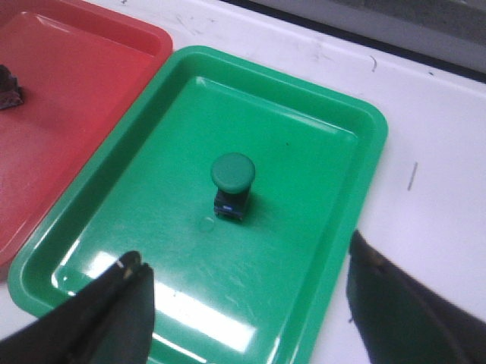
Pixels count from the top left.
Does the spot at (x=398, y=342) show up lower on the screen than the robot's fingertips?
Yes.
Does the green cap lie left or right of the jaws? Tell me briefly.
Left, judging by the image.
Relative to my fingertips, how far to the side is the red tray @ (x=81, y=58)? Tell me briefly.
It's 7.9 in left.
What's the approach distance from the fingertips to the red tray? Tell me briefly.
Around 15.1 in to go.
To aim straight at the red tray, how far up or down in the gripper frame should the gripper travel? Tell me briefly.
About 1.6 in up.
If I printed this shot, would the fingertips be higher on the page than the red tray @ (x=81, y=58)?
No.
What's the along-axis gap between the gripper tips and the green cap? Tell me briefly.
About 7.6 in along the axis.
